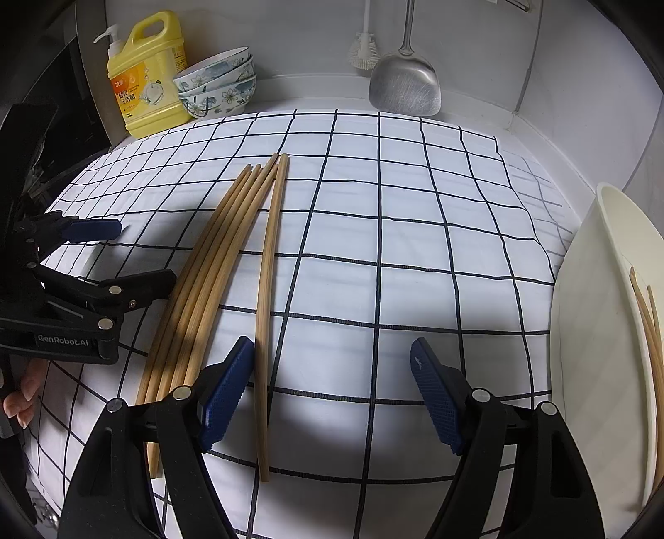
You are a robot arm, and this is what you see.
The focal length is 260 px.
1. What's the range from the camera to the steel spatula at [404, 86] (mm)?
231 mm
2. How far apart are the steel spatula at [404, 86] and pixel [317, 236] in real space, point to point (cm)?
23.9 cm
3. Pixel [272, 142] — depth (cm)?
22.2 cm
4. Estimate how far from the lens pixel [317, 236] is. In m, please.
0.157 m
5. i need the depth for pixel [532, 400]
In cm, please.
9.7 cm
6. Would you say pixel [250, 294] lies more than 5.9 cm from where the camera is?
Yes
